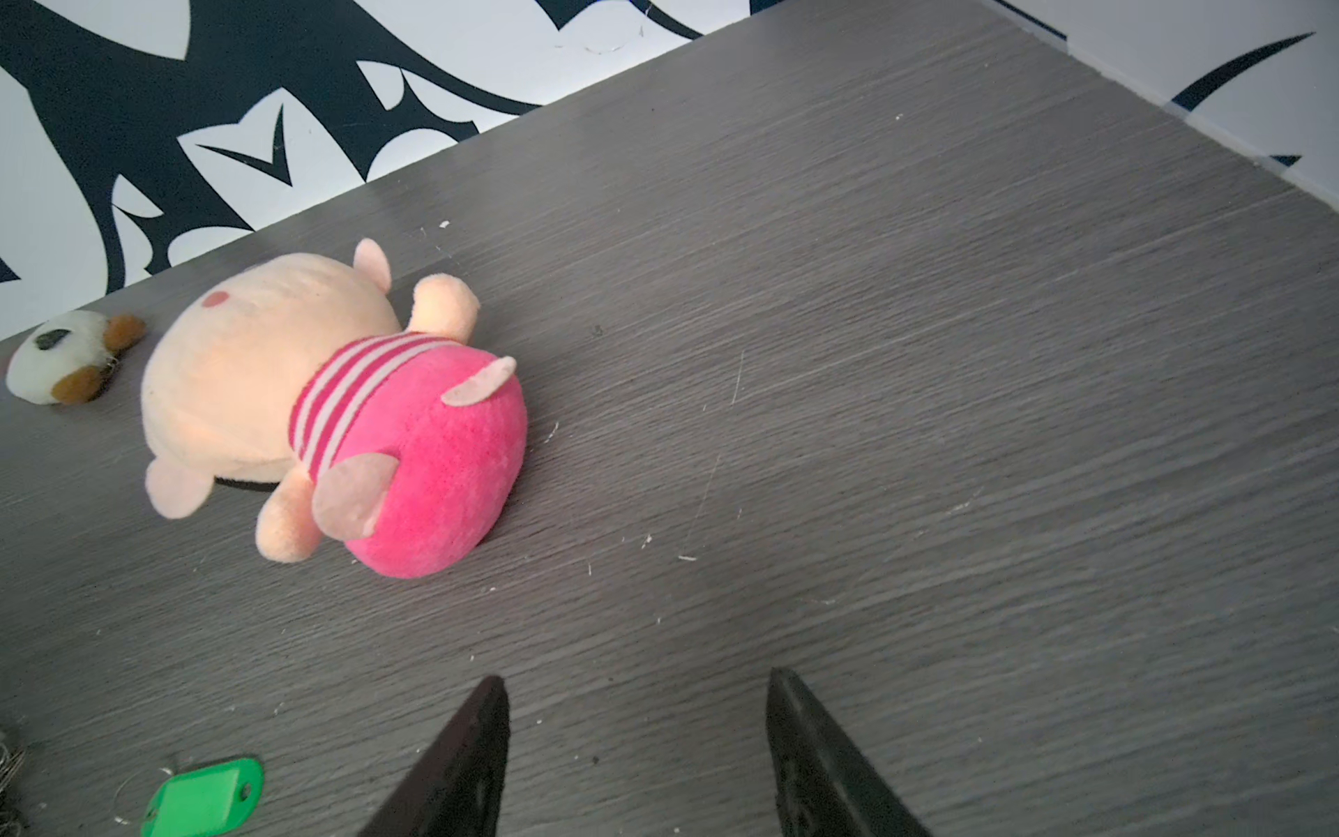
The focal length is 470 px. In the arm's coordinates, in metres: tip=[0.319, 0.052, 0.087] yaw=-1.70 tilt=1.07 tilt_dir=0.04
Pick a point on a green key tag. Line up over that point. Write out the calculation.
Green key tag: at (206, 800)
Where the gripper would land: (706, 714)
Gap right in the picture: about -0.202 m
Gap up in the picture: about -0.023 m
Picture right, in the arm's axes = (cos(yaw), sin(yaw)) = (cos(-1.70), sin(-1.70)) = (-0.129, -0.992)
Picture up, in the arm's axes = (-sin(yaw), cos(yaw)) = (0.992, -0.129)
Move = gap right * picture right + gap up * picture up = -0.202 * (-0.129, -0.992) + (-0.023) * (0.992, -0.129) = (0.003, 0.203) m
Goal = tip + move = (0.319, 0.052) + (0.003, 0.203) = (0.322, 0.255) m
Distance to move = sqrt(0.003^2 + 0.203^2) = 0.203 m
Lined up already (within 0.02 m)? 0.203 >= 0.02, so no
